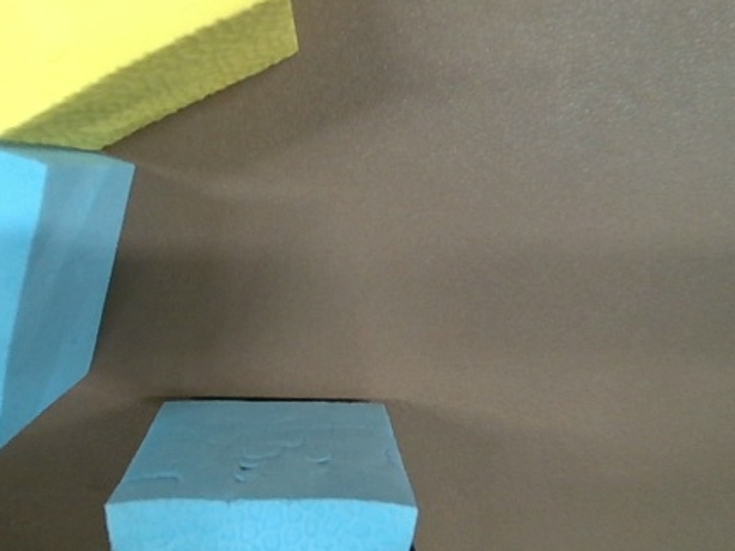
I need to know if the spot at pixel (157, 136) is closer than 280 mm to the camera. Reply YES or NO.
YES.
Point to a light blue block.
(261, 529)
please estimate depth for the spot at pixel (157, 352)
180 mm.
